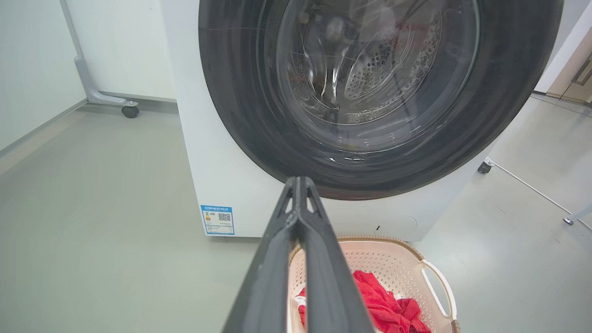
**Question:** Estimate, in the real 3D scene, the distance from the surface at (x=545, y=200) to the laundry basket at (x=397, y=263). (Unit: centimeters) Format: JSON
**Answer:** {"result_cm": 117.1}

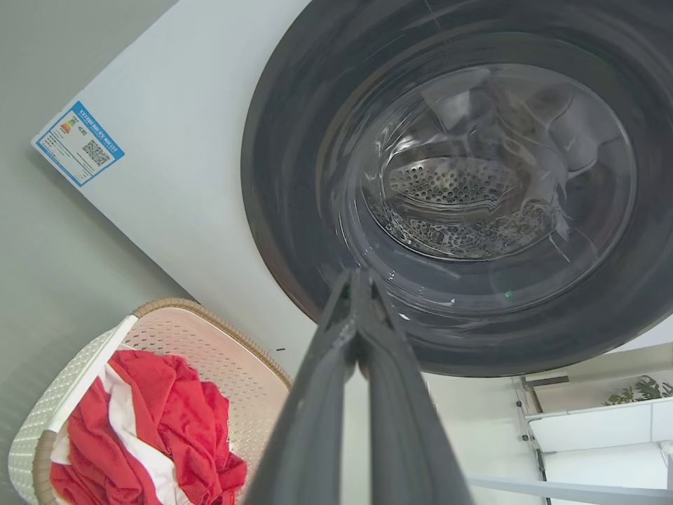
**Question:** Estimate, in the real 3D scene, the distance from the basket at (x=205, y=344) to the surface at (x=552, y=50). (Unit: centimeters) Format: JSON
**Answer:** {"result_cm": 52.9}

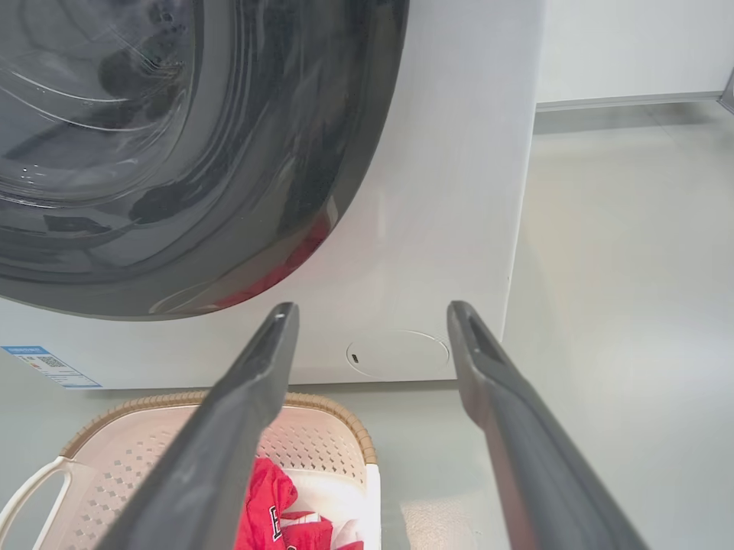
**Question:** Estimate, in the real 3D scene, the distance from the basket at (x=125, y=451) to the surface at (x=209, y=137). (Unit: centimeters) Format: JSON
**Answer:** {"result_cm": 33.3}

